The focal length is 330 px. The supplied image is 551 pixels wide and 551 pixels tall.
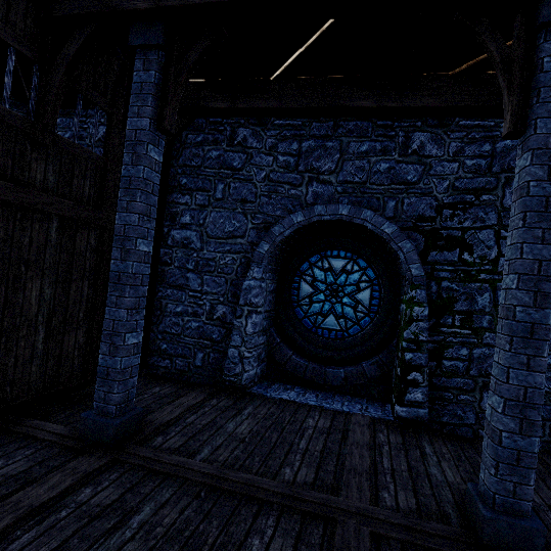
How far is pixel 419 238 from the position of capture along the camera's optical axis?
588cm

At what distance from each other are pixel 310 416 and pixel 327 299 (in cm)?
265

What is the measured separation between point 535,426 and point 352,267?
4721mm

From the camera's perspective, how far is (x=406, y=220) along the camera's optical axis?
235 inches

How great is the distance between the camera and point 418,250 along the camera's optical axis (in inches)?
231

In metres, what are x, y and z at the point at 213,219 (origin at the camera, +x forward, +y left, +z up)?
(7.07, 1.31, 1.19)

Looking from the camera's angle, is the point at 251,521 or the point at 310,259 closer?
the point at 251,521

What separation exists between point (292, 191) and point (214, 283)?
251 cm

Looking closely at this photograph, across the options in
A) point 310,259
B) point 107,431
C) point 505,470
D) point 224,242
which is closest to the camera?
point 505,470

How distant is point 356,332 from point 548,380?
11.4ft

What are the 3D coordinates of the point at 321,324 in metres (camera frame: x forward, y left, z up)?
(7.44, -1.07, -1.13)

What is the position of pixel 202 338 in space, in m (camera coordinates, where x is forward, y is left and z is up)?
(7.00, 1.52, -1.34)

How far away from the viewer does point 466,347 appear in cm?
557

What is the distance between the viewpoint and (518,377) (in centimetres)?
300

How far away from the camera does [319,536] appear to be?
3.03 m

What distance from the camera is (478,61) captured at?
473 cm

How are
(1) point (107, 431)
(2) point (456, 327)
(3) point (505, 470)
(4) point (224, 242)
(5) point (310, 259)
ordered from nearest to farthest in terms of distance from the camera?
1. (3) point (505, 470)
2. (1) point (107, 431)
3. (2) point (456, 327)
4. (4) point (224, 242)
5. (5) point (310, 259)

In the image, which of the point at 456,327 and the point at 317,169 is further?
the point at 317,169

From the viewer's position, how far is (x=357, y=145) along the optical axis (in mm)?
6293

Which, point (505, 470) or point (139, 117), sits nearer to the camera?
point (505, 470)

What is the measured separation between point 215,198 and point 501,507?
6599mm

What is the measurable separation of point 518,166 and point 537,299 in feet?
4.59

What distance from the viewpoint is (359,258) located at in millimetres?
7278
